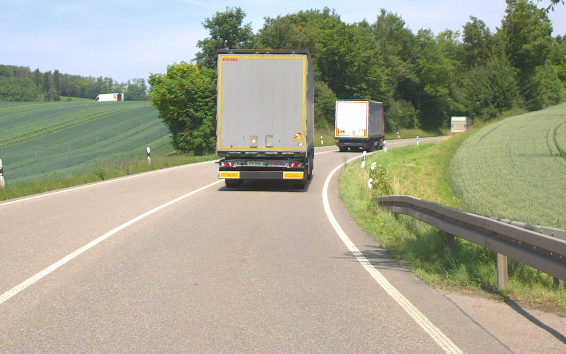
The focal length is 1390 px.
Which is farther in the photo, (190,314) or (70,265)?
(70,265)

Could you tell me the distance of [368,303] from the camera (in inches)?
512

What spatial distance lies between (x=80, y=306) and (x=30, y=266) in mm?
4024

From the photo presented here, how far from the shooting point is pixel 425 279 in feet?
51.0

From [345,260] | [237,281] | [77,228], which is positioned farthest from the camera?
[77,228]

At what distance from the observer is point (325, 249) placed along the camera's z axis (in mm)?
19117

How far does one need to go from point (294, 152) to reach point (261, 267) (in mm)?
21601

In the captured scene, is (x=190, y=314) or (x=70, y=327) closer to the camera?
(x=70, y=327)

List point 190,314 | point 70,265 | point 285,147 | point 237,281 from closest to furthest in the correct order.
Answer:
1. point 190,314
2. point 237,281
3. point 70,265
4. point 285,147

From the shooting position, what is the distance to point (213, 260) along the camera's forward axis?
17320 mm

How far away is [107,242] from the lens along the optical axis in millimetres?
19969

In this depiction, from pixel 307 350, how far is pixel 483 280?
5298mm

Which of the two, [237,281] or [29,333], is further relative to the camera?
[237,281]

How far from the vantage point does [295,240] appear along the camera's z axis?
20.7 meters

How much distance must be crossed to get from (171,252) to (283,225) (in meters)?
5.98

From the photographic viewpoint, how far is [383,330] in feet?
36.5

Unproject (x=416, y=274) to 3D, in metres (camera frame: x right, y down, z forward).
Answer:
(1.53, 1.11, 16.00)

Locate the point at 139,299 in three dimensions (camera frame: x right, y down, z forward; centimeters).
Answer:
(-134, 114, 1302)

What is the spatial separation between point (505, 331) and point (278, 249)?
315 inches

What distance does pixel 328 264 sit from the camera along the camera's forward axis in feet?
55.7

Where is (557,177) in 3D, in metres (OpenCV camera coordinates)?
(13.70, 0.03, 69.91)

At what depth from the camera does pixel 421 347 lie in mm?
10260

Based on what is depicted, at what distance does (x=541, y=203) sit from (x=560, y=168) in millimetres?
19589
